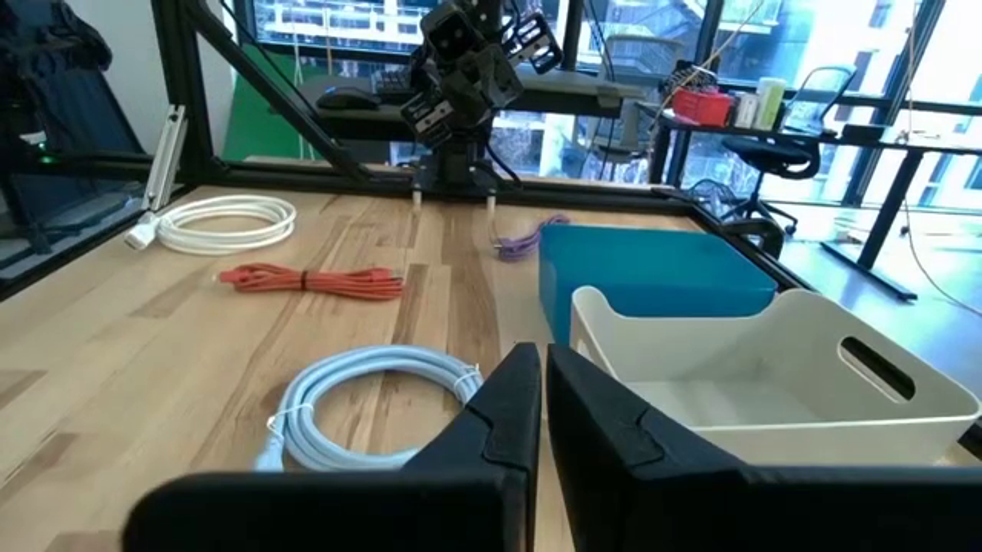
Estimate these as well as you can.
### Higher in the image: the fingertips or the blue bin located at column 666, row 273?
the blue bin located at column 666, row 273

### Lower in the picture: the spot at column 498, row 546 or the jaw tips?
the spot at column 498, row 546

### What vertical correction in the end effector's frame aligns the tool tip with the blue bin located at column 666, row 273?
down 8.5 cm

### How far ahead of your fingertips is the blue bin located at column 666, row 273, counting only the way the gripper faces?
28.7 cm

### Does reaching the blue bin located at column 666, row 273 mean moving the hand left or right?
right

